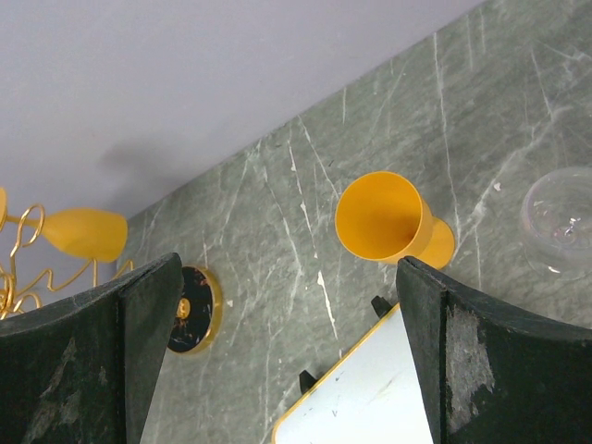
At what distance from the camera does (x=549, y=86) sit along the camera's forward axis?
0.424 metres

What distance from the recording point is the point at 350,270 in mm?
508

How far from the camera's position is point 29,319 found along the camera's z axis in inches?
3.07

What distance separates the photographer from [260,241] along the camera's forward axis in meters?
0.606

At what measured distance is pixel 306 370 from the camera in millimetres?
508

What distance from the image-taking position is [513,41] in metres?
0.458

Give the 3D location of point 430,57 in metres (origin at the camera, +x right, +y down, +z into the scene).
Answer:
(0.182, -0.231, 0.516)

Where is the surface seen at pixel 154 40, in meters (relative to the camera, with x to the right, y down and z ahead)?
(-0.182, -0.219, 0.441)

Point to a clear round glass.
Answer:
[563,217]

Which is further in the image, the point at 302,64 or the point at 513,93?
the point at 302,64

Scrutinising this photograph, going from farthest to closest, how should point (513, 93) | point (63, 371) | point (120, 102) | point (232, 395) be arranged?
point (232, 395), point (120, 102), point (513, 93), point (63, 371)

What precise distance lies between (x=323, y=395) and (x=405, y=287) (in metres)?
0.366

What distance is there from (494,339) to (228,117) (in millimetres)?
580

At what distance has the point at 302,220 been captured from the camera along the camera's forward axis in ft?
1.872

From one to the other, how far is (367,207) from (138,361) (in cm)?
29.1

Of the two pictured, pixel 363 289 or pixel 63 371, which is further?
pixel 363 289

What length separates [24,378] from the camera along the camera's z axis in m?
0.062

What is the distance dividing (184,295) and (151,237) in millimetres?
195
